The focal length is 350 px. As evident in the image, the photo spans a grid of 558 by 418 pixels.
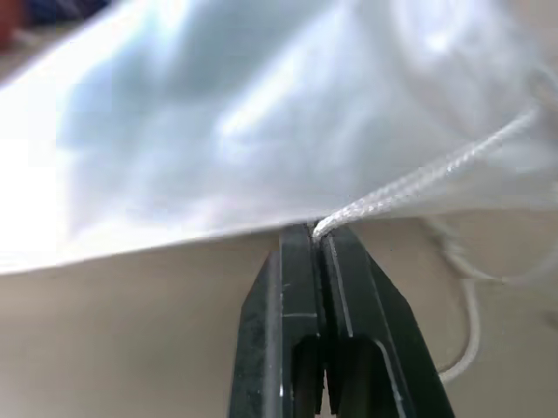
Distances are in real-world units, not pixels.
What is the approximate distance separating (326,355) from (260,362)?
1.4 centimetres

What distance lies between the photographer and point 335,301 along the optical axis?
0.064 metres

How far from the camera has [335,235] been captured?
0.263 ft

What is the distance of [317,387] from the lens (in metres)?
0.064

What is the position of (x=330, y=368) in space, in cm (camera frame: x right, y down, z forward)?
(0.9, 3.0, 6.3)

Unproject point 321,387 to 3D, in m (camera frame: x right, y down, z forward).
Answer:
(0.008, 0.034, 0.065)

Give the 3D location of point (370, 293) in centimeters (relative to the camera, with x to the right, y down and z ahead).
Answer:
(1.7, 1.6, 6.5)

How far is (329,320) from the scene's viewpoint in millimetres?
65

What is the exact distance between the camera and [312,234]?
0.084 m

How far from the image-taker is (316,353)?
0.196 ft

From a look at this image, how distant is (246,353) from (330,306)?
0.060ft

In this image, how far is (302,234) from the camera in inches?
3.21

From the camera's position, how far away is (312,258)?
75 millimetres

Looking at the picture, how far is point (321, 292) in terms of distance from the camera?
0.070 m
